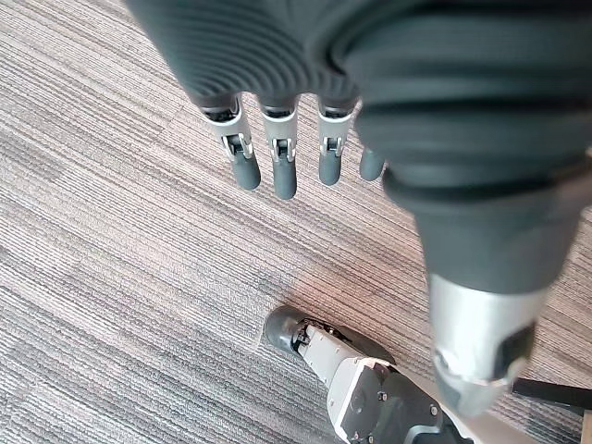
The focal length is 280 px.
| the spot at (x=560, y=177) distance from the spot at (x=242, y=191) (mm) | 500 |
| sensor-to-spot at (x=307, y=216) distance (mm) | 522 |
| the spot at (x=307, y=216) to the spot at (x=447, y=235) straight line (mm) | 465 |
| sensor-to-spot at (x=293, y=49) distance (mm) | 62 |
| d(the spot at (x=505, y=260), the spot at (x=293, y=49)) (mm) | 62 |
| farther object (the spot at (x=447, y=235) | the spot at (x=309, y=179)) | spot at (x=309, y=179) |
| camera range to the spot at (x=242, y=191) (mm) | 519 |
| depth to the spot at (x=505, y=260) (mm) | 55 |
